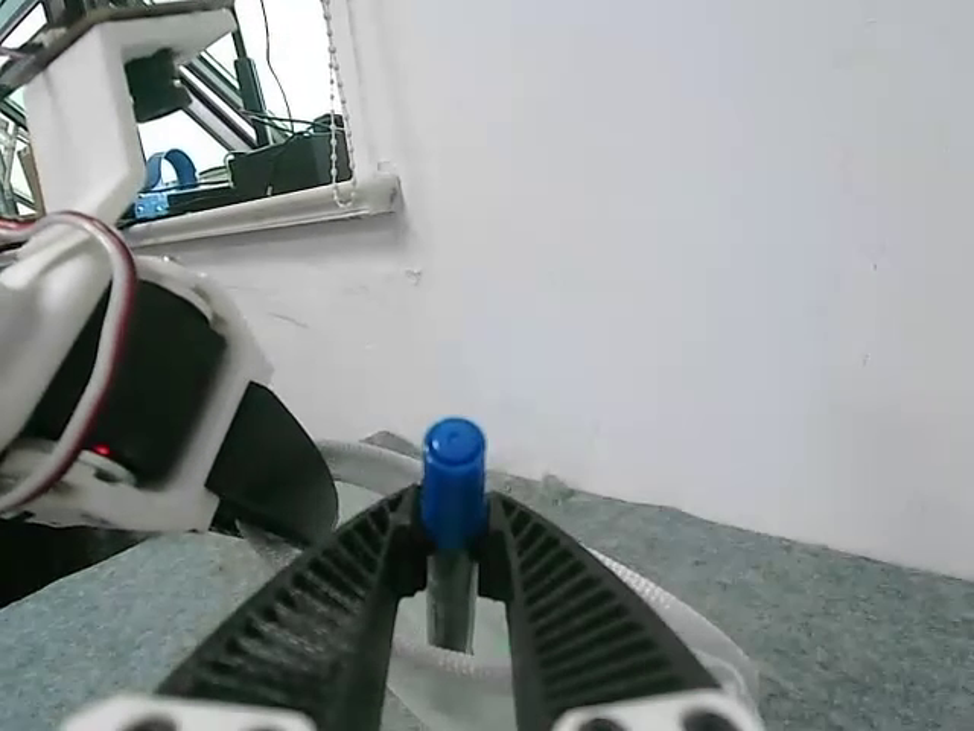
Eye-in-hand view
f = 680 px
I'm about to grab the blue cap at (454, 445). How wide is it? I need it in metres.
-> 0.011 metres
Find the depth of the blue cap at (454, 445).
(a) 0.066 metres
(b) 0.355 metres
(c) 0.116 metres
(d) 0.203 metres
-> (c) 0.116 metres
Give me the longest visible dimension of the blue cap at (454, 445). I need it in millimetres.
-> 23 millimetres
